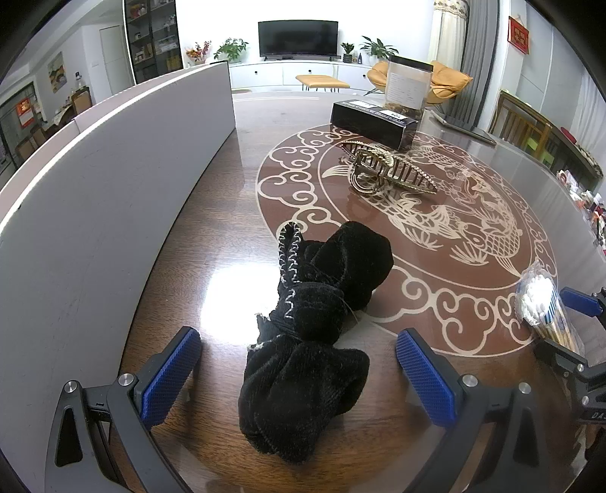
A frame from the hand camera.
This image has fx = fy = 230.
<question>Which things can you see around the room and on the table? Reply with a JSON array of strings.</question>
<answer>["black knotted cloth", "metal hair clip", "black box", "clear container with a dark lid", "pack of cotton swabs", "table", "television", "white cabinet", "potted plants", "orange chair", "curtains"]</answer>
<question>depth from camera for the surface at (352,375)
Give it in centimetres. Digits only.</question>
<answer>7.4</answer>
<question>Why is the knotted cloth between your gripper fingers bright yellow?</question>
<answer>It isn't yellow; it's black.</answer>
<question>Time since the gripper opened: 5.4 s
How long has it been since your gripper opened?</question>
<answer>5.4 s</answer>
<question>For the surface at (422,343) and the surface at (142,279), which is farther from the camera?</question>
<answer>surface at (142,279)</answer>
<question>Does the camera see the wooden table at (235,189) at a greater distance than the black box at (373,121)? Return a boolean.</question>
<answer>false</answer>
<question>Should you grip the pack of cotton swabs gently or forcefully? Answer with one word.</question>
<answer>Gently</answer>
